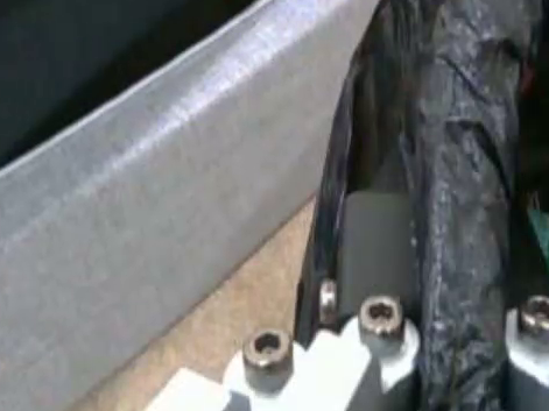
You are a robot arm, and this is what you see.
> Depth of the surface at [211, 16] from the viewer, in cm? Return JSON.
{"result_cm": 45.9}
> Depth of the surface at [161, 87] from the viewer, in cm? Return JSON.
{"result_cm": 45.2}
> Depth of the surface at [65, 359] from the viewer, in cm? Return JSON.
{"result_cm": 49.4}
> Depth of the surface at [138, 345] from the viewer, in cm? Return JSON.
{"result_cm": 54.2}
> Depth of the surface at [283, 277] from the viewer, in cm? Return JSON.
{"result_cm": 57.6}
> Depth of the surface at [178, 278] from the viewer, in cm? Return JSON.
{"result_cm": 52.9}
